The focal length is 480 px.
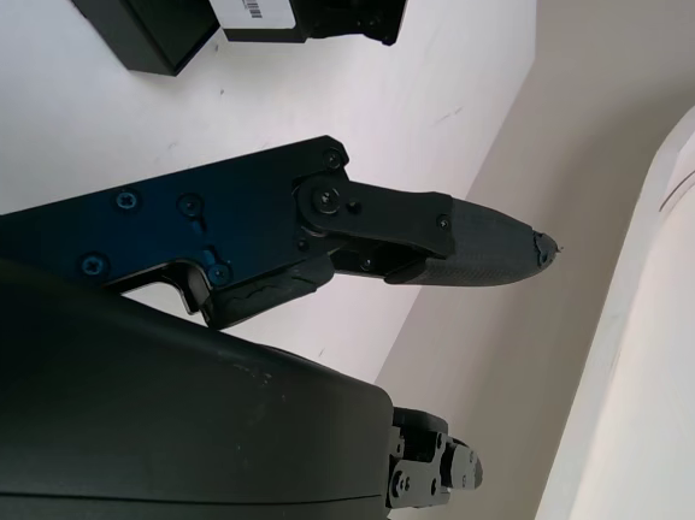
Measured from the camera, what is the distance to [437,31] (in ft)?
1.75

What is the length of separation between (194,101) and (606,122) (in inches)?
35.36

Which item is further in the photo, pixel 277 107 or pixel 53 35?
pixel 277 107

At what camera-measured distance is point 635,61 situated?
95.6 centimetres

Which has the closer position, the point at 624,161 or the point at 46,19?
the point at 46,19

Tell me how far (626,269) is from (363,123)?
47.5cm

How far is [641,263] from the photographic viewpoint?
0.68 metres

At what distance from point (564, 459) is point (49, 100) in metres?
0.66

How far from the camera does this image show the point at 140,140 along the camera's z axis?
26.7cm

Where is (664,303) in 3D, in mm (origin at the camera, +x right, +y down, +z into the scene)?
(546, 76, 794)

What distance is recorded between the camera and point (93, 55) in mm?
231

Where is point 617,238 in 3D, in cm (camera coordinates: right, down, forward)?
(48.7, -3.8, 83.8)

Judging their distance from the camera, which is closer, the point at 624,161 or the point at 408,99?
the point at 408,99

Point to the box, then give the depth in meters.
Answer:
(157, 29), 0.212 meters

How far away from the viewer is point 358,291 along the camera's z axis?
584 millimetres

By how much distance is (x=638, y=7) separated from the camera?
3.265 ft

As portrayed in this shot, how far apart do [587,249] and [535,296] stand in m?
0.13

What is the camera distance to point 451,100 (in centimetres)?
63.3
